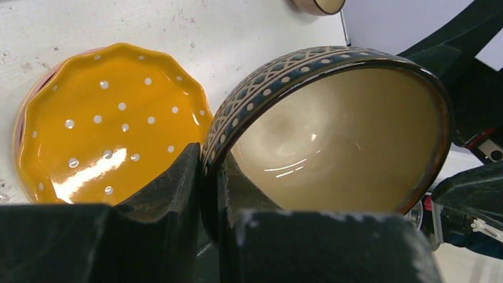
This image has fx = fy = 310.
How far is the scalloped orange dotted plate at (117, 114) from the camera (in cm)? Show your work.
Real size ~ 18.3 cm
Edge pixels: (23, 186), (179, 66)
Size in pixels = sqrt((179 - 23)**2 + (186 - 66)**2) = 197 px
Distance = focal length * real size / size in pixels = 310 * 18.3 / 197 = 28.8 cm
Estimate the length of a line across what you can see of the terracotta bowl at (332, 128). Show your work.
Real size ~ 10.2 cm
Edge pixels: (203, 151), (452, 118)
Size in pixels = sqrt((452 - 203)**2 + (151 - 118)**2) = 251 px
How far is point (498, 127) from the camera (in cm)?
19.2
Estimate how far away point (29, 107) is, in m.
0.254
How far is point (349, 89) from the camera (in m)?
0.142
